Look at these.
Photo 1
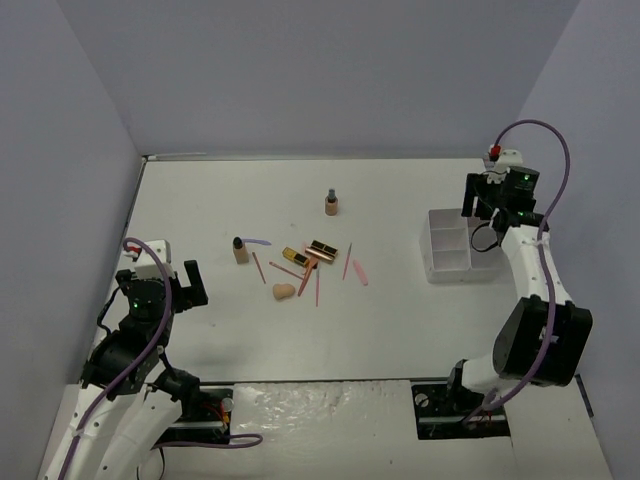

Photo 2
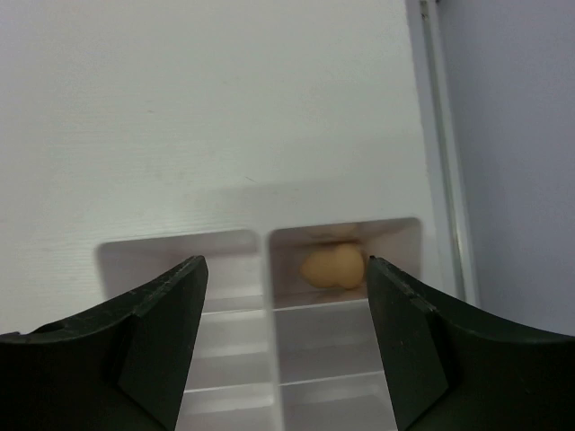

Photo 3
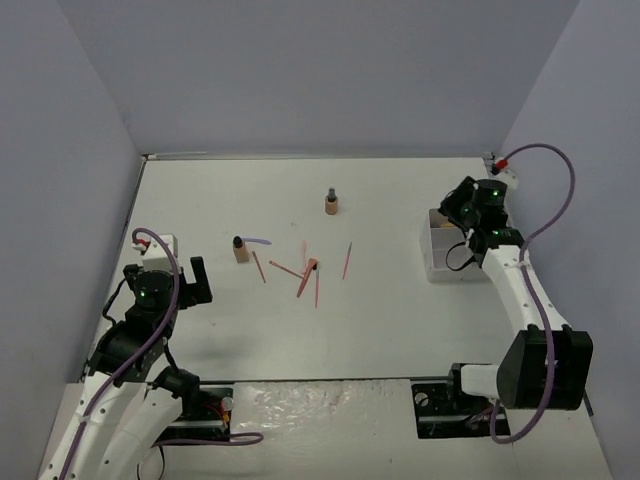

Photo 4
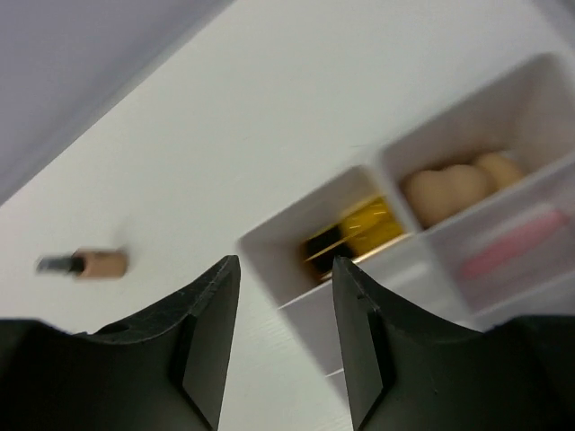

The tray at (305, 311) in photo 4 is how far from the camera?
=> Roughly 23.0 centimeters.
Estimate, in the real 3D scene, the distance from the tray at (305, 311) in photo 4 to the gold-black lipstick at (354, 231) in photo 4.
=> Estimated: 7.1 centimeters.
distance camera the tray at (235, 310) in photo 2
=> I'd say 31.0 centimeters.
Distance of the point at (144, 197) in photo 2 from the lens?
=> Maybe 32.7 centimeters.
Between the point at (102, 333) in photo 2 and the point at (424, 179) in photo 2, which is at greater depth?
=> The point at (424, 179) in photo 2 is deeper.
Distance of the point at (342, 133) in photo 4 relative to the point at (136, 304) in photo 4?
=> The distance is about 31.1 centimeters.
